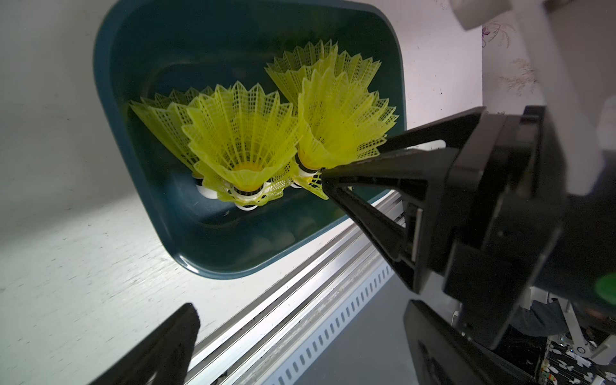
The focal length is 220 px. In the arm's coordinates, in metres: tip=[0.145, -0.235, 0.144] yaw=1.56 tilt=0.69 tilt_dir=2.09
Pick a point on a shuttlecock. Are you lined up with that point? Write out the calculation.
Shuttlecock: at (242, 132)
Where the gripper would land if it went straight down: (229, 236)
Offset right in the image ≈ 0.001 m
Offset up in the image ≈ 0.078 m
Image right, in the arm's axes = (cos(yaw), sin(yaw)) = (cos(1.56), sin(1.56)) = (0.011, 1.000)
Image up, in the arm's axes = (-sin(yaw), cos(yaw)) = (-1.000, 0.011)
Move = offset right × image right + offset up × image up = 0.001 × (0.011, 1.000) + 0.078 × (-1.000, 0.011) = (-0.078, 0.002) m
Goal = tip + move = (0.145, -0.235) + (-0.078, 0.002) = (0.067, -0.233) m
Distance to move = √((-0.078)² + 0.002²) = 0.078 m
Lined up (within 0.02 m)? 0.078 ≥ 0.02, so no
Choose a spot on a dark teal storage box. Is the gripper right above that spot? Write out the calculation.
Dark teal storage box: at (167, 44)
Where the gripper would land if it went straight down: (229, 236)
Offset right in the image ≈ -0.034 m
Offset up in the image ≈ 0.134 m
Image right, in the arm's axes = (cos(yaw), sin(yaw)) = (cos(1.56), sin(1.56)) = (0.011, 1.000)
Image up, in the arm's axes = (-sin(yaw), cos(yaw)) = (-1.000, 0.011)
Move = offset right × image right + offset up × image up = -0.034 × (0.011, 1.000) + 0.134 × (-1.000, 0.011) = (-0.134, -0.033) m
Goal = tip + move = (0.145, -0.235) + (-0.134, -0.033) = (0.011, -0.268) m
Distance to move = √((-0.134)² + (-0.033)²) = 0.138 m
Lined up (within 0.02 m)? 0.138 ≥ 0.02, so no
